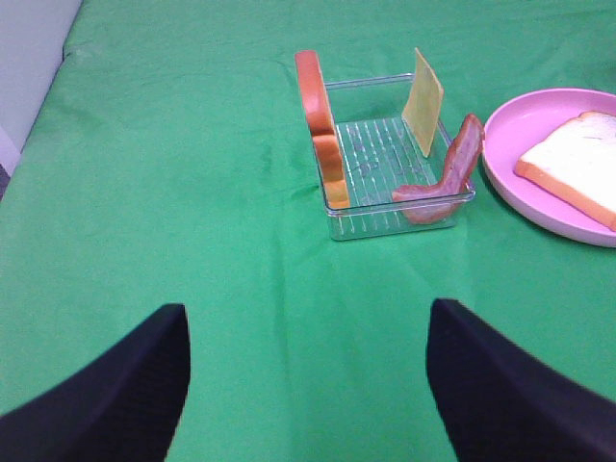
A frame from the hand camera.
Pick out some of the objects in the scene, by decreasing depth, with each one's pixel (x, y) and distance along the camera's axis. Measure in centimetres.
- pink plate: [524, 121], 52.7 cm
- tan rectangular slice: [422, 111], 50.1 cm
- bread slice: [576, 164], 45.6 cm
- bread slice: [316, 103], 39.3 cm

